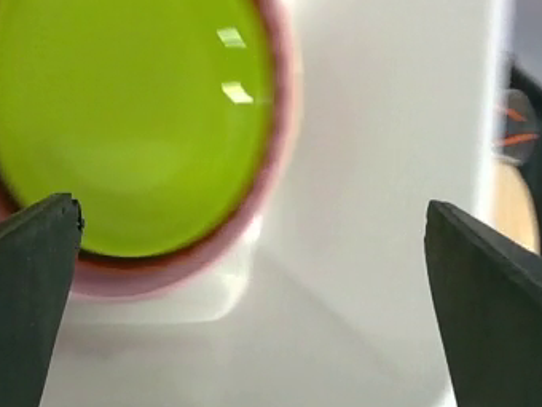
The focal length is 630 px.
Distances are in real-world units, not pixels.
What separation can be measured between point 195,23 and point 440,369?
0.196 metres

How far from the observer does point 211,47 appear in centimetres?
29.6

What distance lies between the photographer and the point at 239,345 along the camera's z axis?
0.335m

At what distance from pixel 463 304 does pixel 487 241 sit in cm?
1.4

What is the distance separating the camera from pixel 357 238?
0.338 m

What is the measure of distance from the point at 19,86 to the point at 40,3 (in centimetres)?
3.4

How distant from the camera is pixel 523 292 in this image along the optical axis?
0.301ft

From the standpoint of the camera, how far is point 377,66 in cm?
34.2

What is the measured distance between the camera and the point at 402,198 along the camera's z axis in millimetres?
322

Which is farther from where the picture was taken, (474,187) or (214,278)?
(214,278)

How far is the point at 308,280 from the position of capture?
1.175ft

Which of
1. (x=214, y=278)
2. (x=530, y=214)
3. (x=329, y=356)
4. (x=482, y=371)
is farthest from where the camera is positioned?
(x=530, y=214)

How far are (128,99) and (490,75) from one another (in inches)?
6.78

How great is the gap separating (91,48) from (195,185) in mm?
79

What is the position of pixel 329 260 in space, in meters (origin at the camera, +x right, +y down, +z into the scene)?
(0.032, 0.031, 0.350)

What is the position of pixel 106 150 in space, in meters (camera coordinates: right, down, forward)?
(-0.071, -0.023, 0.268)

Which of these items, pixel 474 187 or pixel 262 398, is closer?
pixel 262 398

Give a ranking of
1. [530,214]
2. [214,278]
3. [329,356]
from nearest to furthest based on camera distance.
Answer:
[329,356] < [214,278] < [530,214]

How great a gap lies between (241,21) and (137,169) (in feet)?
0.290

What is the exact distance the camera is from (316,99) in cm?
37.3

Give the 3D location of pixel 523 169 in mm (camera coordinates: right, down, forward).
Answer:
(271, -36, 665)

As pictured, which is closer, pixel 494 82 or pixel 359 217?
pixel 494 82

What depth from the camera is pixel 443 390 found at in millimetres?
287
